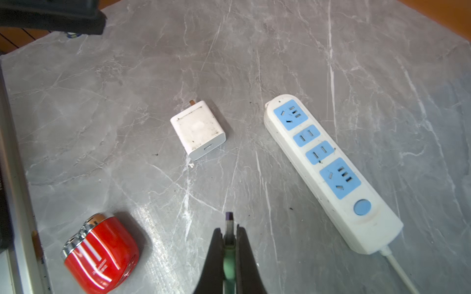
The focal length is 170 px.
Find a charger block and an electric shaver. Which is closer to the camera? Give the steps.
Charger block: pixel (198, 129), depth ~ 21.1 cm
Electric shaver: pixel (102, 256), depth ~ 16.5 cm
Comparison: 16.5 < 21.1
Closer: electric shaver
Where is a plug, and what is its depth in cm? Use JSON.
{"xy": [229, 216], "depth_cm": 9.2}
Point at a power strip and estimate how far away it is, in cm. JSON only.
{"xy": [328, 168], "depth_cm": 19.0}
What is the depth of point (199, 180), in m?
0.219
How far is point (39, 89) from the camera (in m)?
0.284
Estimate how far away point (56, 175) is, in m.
0.229
